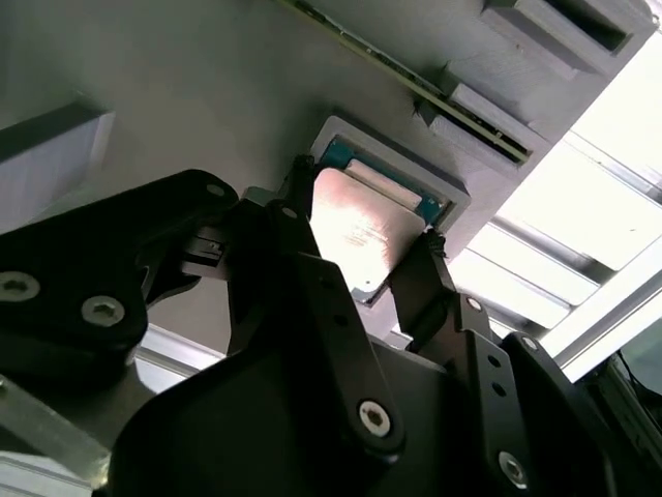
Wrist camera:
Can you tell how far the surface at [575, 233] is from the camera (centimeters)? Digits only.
16.9
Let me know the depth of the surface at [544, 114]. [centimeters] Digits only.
13.8
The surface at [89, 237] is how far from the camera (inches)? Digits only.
3.0
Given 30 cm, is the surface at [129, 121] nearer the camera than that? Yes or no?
Yes
